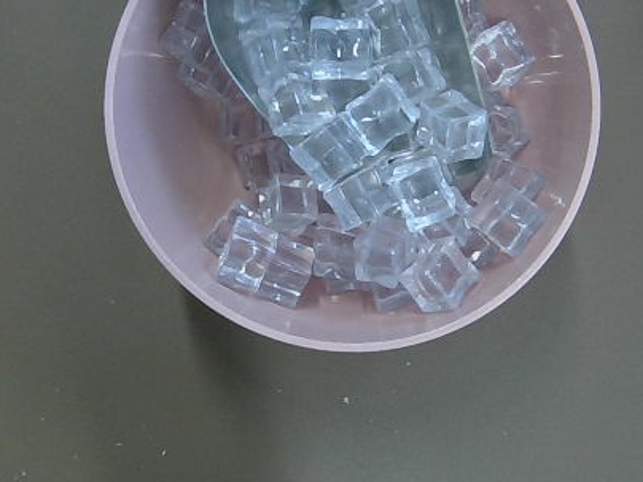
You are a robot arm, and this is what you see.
Give a pixel on the pink ice bowl, and its distance along the optical axis in mm.
Answer: (x=148, y=101), 327 millimetres
